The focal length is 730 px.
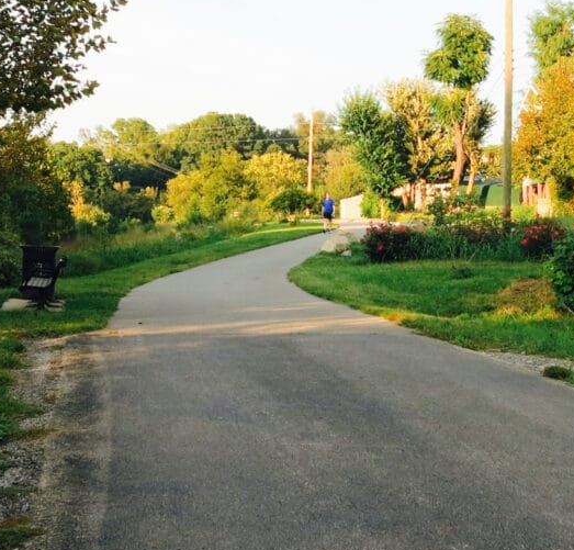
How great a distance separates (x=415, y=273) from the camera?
56.0 ft

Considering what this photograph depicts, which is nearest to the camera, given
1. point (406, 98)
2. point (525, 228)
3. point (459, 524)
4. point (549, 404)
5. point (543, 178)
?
point (459, 524)

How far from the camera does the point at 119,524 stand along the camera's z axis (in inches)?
157

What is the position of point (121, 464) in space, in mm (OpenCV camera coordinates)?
(-1054, 1212, 4919)

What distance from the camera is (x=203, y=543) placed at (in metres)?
3.69

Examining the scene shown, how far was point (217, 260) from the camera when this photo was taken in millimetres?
22759

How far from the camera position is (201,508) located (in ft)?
13.5

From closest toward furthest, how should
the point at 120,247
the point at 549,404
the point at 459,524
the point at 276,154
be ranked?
the point at 459,524
the point at 549,404
the point at 120,247
the point at 276,154

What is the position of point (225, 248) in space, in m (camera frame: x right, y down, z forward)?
(-2.20, -1.00, 26.83)

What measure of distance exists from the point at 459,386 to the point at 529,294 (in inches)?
228

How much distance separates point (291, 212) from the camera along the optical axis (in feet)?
171

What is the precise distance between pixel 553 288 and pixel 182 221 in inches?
1533

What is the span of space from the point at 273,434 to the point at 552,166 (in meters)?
27.9

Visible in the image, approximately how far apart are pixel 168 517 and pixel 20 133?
19192 mm

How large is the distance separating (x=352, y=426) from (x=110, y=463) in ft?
5.84

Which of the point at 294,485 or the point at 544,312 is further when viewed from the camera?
the point at 544,312

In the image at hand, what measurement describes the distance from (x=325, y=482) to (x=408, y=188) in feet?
143

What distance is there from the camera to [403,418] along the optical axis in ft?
19.1

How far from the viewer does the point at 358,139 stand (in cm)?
4394

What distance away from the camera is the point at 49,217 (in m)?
24.5

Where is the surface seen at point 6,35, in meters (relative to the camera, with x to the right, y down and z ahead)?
(-3.63, -3.12, 9.56)

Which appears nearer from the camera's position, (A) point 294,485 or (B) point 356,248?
(A) point 294,485

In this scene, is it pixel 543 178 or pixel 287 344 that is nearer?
pixel 287 344
